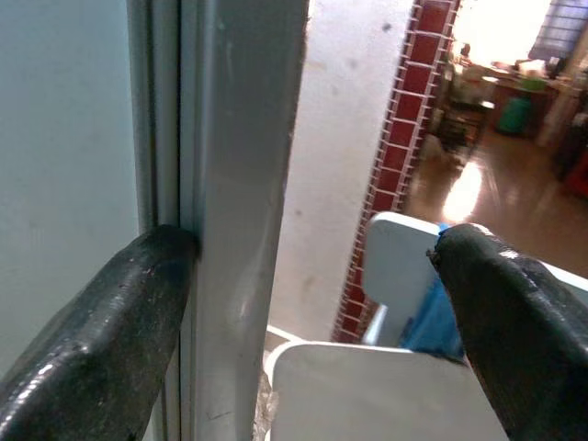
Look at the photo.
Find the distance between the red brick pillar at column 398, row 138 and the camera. 70.0 centimetres.
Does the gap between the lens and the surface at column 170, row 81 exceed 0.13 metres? No.
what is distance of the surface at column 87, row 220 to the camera 10.1 centimetres.
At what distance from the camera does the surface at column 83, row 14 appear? 7.9 centimetres.
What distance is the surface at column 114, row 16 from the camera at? 8.1 centimetres.
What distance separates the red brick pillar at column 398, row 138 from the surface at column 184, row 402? 65.8 centimetres.
